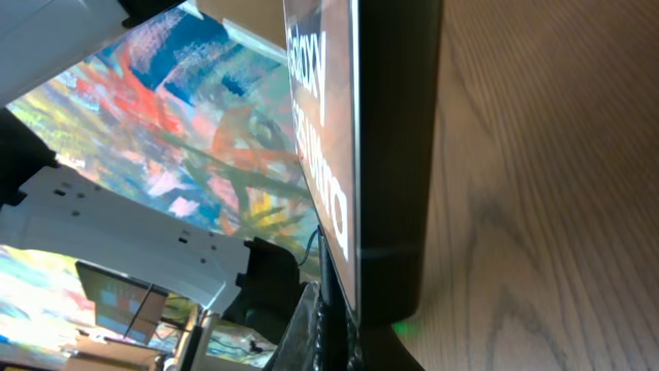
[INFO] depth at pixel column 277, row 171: 43 inches
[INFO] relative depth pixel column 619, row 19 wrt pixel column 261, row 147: -30 inches
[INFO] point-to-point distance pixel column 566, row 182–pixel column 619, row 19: 5 inches
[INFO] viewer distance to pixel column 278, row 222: 51 inches
